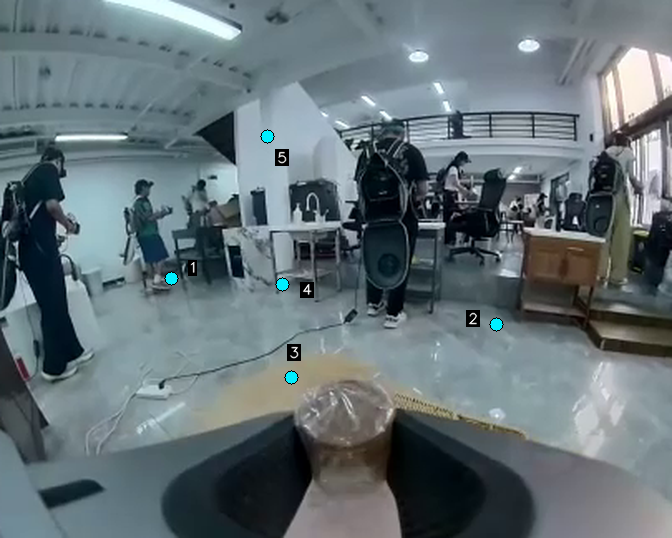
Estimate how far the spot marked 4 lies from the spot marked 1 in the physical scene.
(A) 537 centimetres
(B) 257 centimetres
B
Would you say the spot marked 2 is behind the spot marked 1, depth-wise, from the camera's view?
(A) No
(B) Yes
A
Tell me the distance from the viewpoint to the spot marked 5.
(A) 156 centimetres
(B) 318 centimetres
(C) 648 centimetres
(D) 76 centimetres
B
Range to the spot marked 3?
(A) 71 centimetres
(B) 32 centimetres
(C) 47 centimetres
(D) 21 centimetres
A
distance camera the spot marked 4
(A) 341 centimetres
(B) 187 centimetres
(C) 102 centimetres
A
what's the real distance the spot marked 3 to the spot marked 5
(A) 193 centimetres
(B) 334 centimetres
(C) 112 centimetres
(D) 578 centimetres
B
